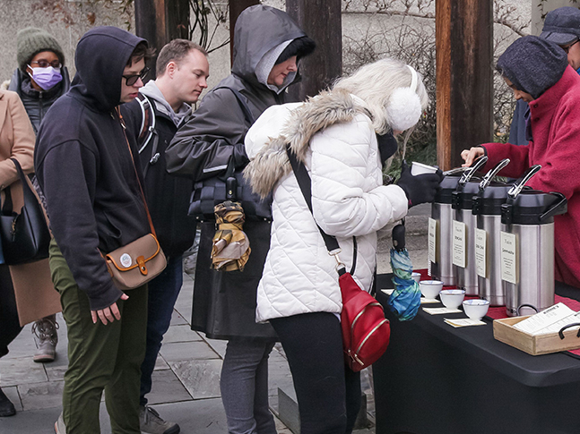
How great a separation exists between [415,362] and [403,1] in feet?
31.1

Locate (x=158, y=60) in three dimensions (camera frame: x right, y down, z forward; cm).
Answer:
(-57, -68, 350)

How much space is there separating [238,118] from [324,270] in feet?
2.72

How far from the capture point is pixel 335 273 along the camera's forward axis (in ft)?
7.73

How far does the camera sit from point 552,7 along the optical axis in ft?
26.1

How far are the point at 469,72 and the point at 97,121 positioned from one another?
2.70 metres

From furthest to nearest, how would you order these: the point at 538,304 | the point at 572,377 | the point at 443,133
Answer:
the point at 443,133 > the point at 538,304 > the point at 572,377

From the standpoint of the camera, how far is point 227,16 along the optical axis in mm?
10129

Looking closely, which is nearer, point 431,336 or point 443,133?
point 431,336

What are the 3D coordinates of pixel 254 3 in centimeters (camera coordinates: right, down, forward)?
(-31, -183, 690)

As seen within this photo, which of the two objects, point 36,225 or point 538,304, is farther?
point 36,225

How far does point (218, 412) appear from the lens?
382 centimetres

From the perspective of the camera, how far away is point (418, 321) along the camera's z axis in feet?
8.90

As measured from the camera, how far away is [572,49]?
3.48 meters

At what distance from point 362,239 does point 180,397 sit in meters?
1.93

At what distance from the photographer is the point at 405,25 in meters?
11.4

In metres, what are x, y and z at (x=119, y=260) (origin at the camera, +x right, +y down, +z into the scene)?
(-0.58, 0.15, 2.75)

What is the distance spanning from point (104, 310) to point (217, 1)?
7.93m

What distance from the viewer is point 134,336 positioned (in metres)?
3.01

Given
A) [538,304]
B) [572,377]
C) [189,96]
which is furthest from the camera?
[189,96]

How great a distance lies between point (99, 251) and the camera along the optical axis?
2694 millimetres

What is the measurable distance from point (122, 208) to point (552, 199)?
1421 millimetres

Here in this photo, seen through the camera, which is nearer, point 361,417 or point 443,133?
point 361,417
